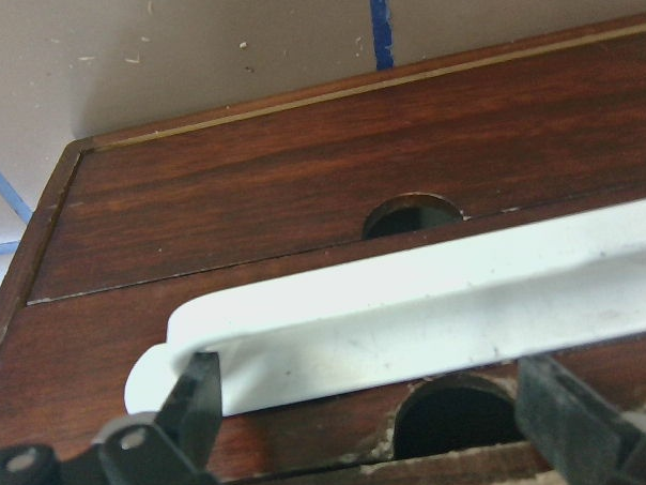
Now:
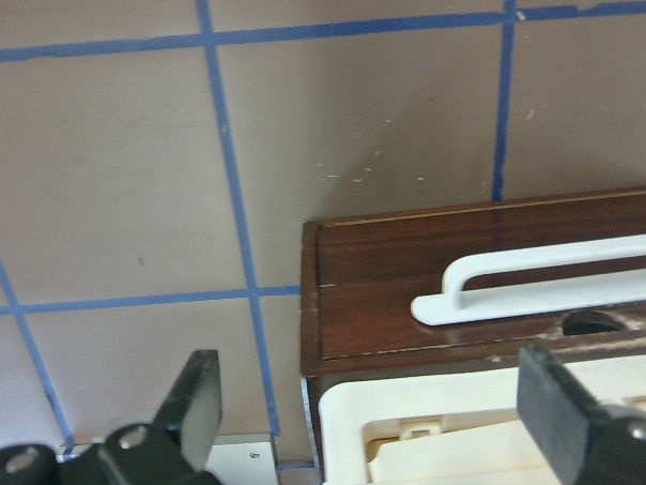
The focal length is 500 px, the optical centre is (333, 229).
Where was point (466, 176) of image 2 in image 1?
[320, 33]
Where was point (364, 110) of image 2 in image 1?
out of view
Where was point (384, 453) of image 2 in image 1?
out of view
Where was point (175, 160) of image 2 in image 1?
out of view
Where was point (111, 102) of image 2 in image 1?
out of view
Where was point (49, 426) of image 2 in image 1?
out of view
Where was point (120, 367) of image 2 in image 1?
out of view
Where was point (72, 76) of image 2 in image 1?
out of view
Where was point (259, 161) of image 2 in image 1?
out of view
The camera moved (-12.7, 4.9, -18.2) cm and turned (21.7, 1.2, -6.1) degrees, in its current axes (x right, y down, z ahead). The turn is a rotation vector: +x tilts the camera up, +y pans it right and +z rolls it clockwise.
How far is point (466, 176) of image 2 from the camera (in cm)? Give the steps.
Same point in image 1: (320, 33)
Lens distortion: small
Without the rotation = (320, 33) rotated by (-21.7, -1.2, 6.1) degrees = (320, 230)
Disparity in x = 320 − 466 = -146 px
Pixels from centre = 320 − 333 = -13 px
Depth = (focal length × move right − pixels from centre × move ahead) / disparity = (500 × (-12.7) − (-13) × (-18.2)) / (-146) = (-6350 − 236.6) / (-146) = -6586.6 / (-146) = 45.1 cm
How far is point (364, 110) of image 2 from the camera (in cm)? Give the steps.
Same point in image 1: out of view, so can't triangulate
Estimated depth ≈ 42.5 cm
